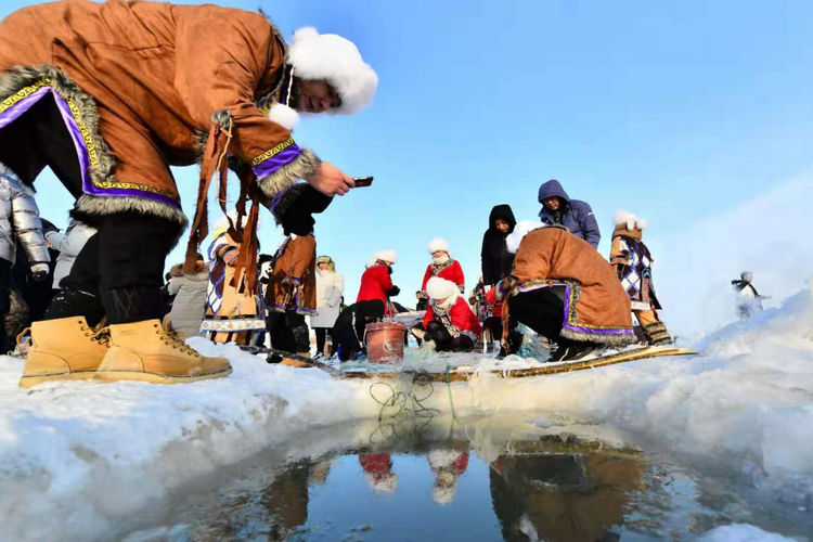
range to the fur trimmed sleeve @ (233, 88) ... 129 cm
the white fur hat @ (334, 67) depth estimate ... 149 cm
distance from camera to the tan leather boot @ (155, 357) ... 131 cm
